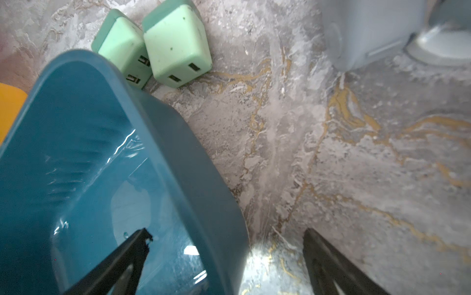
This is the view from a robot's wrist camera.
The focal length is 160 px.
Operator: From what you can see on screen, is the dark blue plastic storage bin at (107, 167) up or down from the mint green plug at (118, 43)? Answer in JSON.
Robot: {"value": "down"}
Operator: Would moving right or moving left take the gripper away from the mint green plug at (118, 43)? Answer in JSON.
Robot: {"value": "right"}
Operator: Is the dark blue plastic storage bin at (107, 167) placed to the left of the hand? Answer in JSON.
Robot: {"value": true}
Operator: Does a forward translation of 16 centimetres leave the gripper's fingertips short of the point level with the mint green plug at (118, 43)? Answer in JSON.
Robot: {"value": false}
